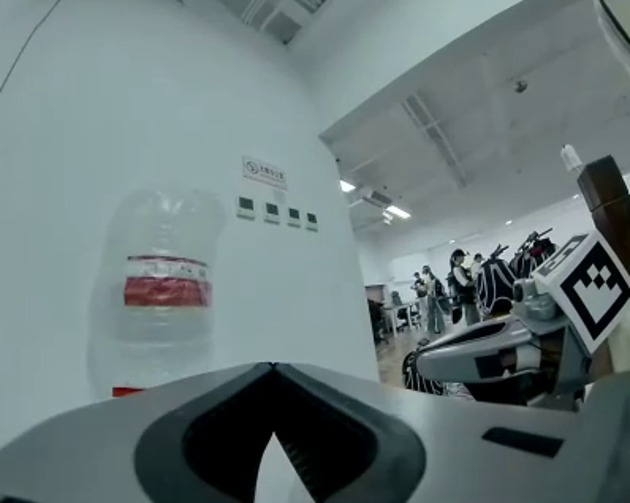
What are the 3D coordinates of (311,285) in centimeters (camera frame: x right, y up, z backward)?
(-1.7, -16.1, -112.5)

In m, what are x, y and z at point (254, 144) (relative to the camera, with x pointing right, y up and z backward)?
(-0.293, 0.533, -1.094)

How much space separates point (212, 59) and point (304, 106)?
2.471 ft

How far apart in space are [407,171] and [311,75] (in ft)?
11.907

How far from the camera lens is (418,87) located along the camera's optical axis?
1.324 metres

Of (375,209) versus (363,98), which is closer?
(363,98)

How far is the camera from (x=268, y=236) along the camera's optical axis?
1.005 m

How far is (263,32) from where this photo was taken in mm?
1612

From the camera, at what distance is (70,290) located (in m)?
0.420

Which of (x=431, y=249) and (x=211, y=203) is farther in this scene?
(x=431, y=249)

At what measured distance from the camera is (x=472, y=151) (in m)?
4.478

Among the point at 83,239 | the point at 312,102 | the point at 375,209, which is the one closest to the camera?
the point at 83,239

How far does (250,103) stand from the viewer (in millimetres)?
1177

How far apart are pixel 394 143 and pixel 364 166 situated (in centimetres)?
75.8

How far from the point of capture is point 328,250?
1304 millimetres

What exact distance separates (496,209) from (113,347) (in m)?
6.986

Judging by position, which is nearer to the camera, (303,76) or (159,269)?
(159,269)

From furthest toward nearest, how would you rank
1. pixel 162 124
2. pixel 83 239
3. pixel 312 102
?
pixel 312 102 → pixel 162 124 → pixel 83 239

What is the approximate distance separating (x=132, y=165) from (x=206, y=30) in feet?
3.989

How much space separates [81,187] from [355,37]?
2033 mm

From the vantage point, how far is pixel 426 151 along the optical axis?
417.7 cm

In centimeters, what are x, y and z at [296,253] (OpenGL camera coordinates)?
(-8.4, -1.1, -111.3)

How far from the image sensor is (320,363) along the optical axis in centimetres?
103.5
